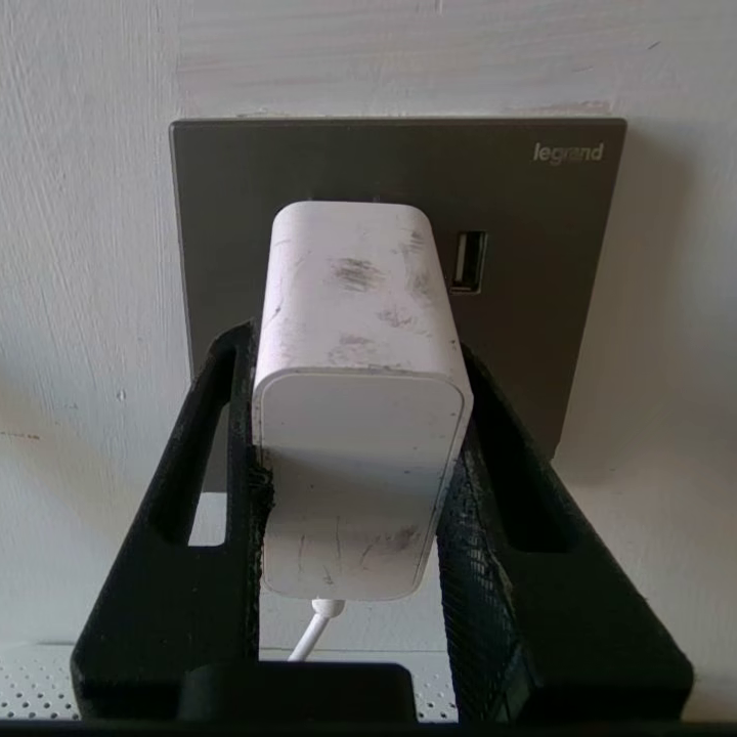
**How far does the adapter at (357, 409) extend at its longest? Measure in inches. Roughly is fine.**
3in

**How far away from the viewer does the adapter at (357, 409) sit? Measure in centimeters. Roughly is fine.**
9cm

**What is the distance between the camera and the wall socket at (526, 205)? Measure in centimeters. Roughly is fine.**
13cm

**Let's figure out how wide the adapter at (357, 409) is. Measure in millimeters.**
29mm

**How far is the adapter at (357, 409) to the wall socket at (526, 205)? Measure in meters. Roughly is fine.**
0.06m

